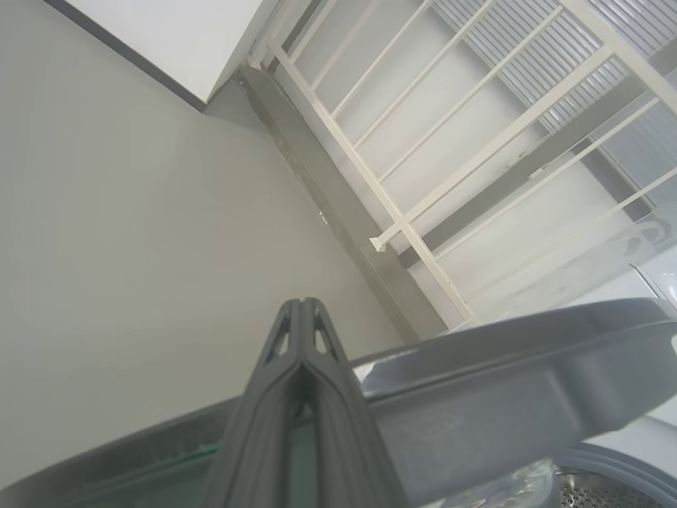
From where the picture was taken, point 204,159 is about 1.004 m away.
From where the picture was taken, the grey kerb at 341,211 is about 1.144 m away.
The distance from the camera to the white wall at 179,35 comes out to 0.972 m.
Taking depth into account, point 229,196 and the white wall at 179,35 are 0.521 m apart.
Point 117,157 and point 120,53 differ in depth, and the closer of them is point 117,157.
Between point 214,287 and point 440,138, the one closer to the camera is point 214,287.
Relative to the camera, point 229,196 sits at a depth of 0.979 m.
